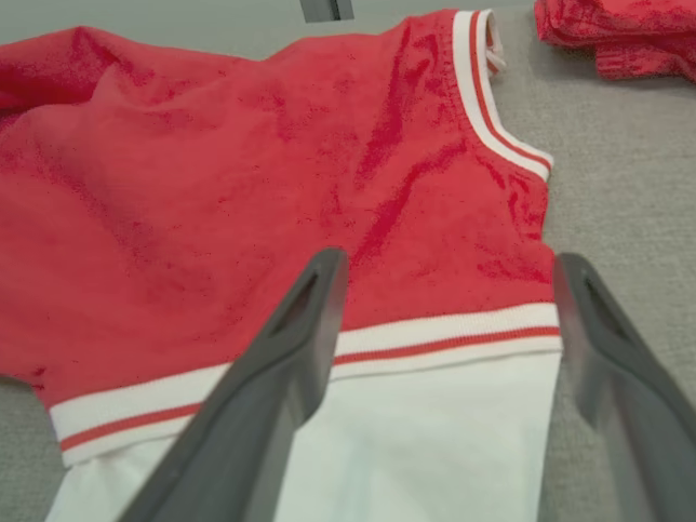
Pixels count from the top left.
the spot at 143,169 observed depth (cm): 23
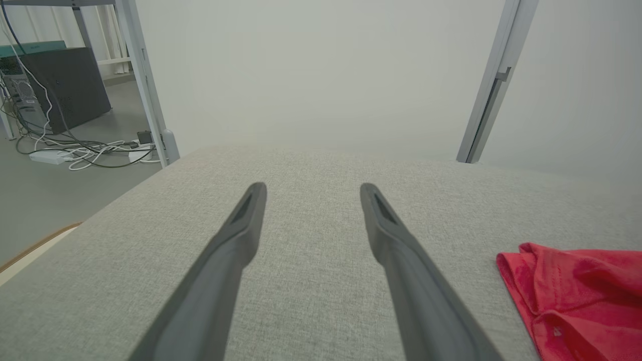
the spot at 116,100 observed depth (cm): 224
